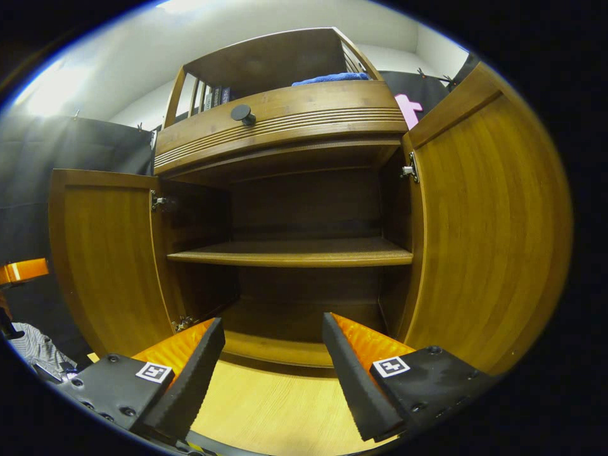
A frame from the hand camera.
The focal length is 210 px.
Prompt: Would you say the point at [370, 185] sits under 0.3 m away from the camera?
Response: No

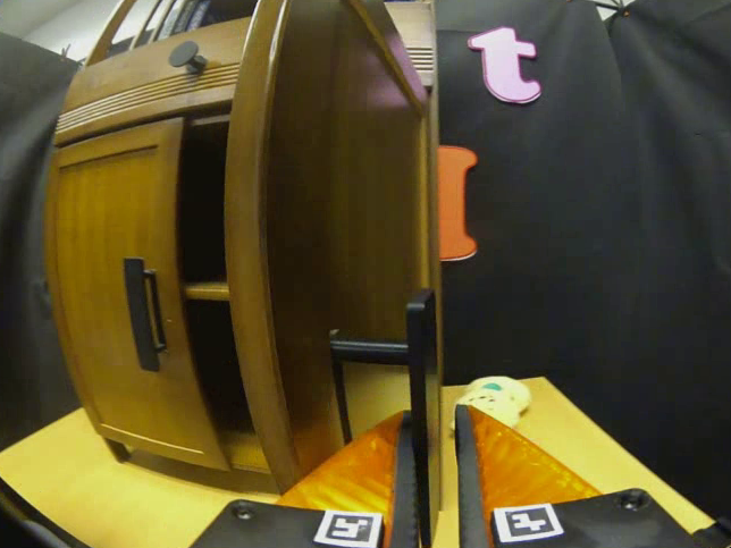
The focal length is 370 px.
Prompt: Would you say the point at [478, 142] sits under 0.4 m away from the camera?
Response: No

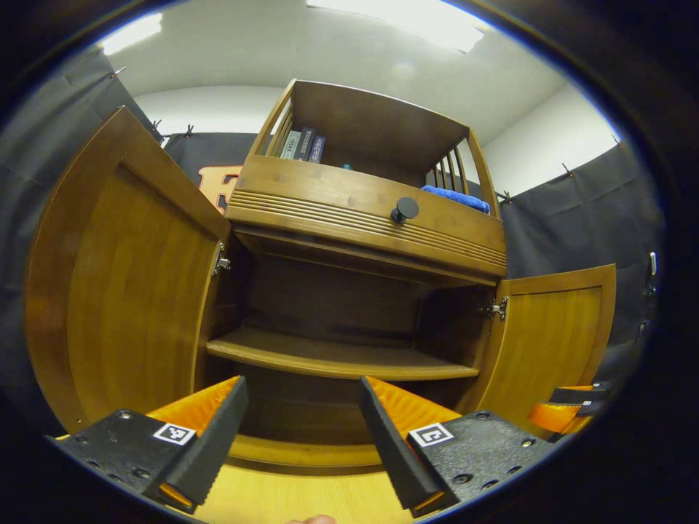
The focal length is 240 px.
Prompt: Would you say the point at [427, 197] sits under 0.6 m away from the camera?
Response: Yes

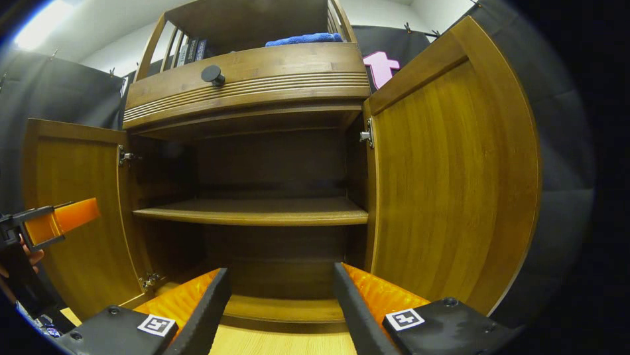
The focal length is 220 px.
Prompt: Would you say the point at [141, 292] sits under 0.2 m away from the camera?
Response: No

